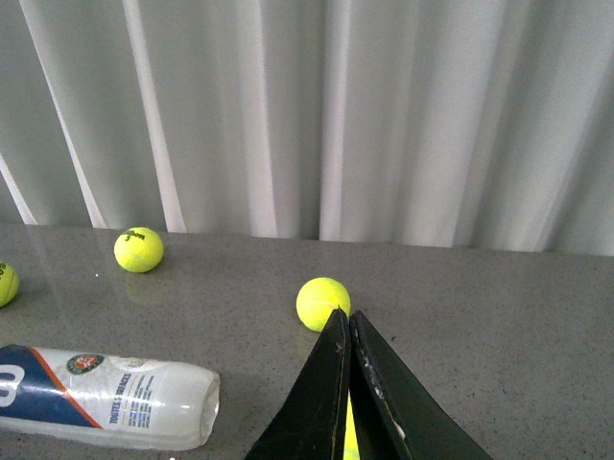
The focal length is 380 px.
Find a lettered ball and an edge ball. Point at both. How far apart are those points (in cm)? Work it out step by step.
Lettered ball: at (138, 248), depth ≈ 55.8 cm
Edge ball: at (5, 286), depth ≈ 50.6 cm
Gap across the image ≈ 16.4 cm
Depth gap = 55.8 - 50.6 = 5.2 cm
Total distance = sqrt(gap across the image^2 + depth gap^2) = sqrt(16.4^2 + 5.2^2) = 17.2 cm
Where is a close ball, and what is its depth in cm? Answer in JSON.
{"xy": [323, 303], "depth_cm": 45.4}
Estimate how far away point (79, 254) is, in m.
0.640
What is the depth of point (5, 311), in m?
0.518
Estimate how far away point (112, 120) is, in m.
0.629
